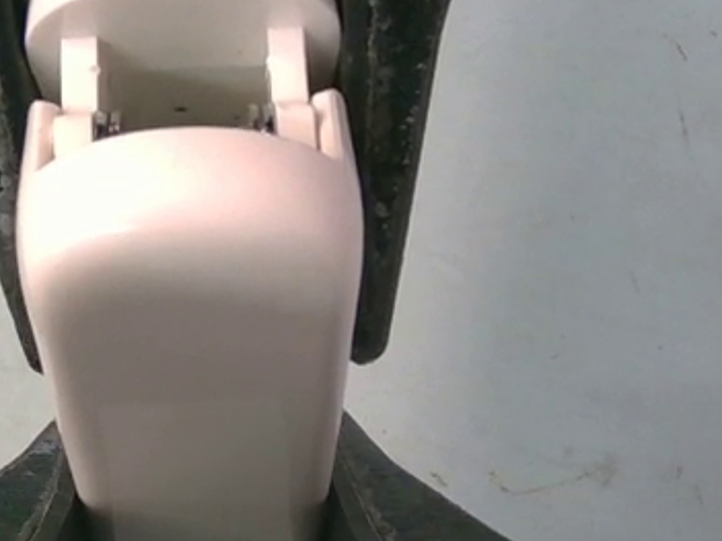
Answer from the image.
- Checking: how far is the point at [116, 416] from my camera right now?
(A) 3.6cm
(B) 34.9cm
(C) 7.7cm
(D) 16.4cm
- C
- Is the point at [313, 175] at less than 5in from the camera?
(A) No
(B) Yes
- B
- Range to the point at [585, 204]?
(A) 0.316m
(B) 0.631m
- A
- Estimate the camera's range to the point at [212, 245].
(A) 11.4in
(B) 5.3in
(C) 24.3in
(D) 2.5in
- D
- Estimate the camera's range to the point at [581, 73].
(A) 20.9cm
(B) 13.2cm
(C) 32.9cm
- C
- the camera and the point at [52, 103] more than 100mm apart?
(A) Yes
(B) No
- B
